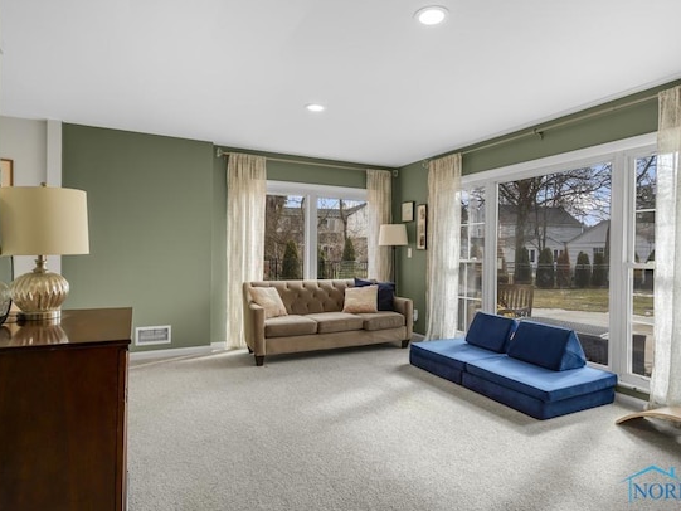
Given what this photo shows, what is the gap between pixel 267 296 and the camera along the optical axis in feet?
16.3

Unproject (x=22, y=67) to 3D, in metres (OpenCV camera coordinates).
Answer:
(-2.28, -1.35, 3.15)

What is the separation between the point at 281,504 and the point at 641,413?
2471mm

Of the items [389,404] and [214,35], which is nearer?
[214,35]

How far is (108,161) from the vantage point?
184 inches

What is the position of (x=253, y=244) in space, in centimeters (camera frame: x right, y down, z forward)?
(-111, -14, 549)

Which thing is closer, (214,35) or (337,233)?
(214,35)

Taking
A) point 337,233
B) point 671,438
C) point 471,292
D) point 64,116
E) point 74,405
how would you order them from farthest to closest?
point 337,233 > point 471,292 > point 64,116 > point 671,438 > point 74,405

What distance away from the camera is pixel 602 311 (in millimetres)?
3731

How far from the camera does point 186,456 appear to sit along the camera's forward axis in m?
2.57

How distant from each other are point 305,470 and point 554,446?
1.57 meters

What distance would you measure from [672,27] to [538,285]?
8.55ft

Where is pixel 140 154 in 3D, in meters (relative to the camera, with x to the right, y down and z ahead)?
(-2.22, -1.13, 4.82)

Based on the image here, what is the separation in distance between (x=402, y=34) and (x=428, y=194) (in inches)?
131

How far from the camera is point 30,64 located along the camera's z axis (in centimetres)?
310

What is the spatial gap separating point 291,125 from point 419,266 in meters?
2.73

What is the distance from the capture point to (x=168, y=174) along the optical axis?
4953 mm

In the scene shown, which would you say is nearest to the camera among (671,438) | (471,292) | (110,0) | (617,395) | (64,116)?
(110,0)

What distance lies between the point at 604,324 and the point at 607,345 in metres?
0.19

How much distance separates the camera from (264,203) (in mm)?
5588

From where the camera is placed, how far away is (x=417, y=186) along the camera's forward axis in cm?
607

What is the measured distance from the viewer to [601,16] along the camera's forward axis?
227 cm

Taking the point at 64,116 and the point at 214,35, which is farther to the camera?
the point at 64,116
